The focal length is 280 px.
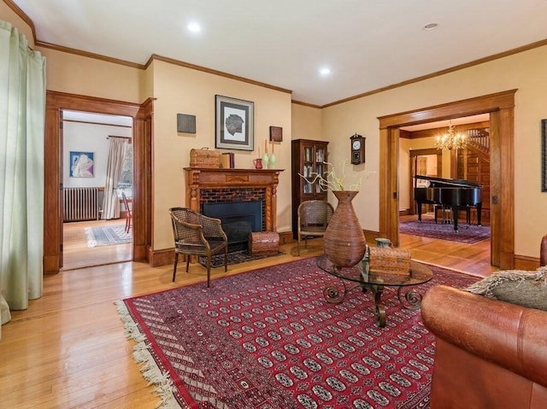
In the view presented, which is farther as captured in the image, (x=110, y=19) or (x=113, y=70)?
(x=113, y=70)

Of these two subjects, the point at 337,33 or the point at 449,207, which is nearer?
the point at 337,33

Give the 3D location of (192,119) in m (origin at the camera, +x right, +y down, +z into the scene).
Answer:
(-1.18, -1.24, 4.15)

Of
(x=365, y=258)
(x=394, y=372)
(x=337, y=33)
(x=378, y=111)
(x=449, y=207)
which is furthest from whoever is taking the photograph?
(x=449, y=207)

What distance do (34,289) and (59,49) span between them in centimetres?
295

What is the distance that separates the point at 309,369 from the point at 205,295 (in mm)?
1480

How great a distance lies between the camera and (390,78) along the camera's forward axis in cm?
463

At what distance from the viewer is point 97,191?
7938 millimetres

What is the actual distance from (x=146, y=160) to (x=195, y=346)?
305 cm

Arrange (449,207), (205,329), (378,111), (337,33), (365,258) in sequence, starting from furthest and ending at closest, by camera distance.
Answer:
(449,207) > (378,111) > (337,33) > (365,258) > (205,329)

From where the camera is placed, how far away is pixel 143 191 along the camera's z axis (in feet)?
13.9

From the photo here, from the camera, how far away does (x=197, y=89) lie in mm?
4203

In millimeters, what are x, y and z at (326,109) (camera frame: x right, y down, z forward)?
(1172, -2081, 6211)

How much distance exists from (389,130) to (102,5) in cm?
449

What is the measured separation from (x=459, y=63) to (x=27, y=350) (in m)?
5.71

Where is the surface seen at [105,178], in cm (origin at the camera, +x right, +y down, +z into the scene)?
(-478, -73, 806)

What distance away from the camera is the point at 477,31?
319 cm

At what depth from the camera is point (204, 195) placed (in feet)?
14.1

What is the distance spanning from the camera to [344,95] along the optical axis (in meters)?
5.54

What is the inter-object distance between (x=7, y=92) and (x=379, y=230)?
5.25 m

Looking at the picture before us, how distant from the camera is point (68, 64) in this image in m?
3.69

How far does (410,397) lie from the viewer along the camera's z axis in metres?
1.52

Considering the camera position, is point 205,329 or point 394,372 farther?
point 205,329
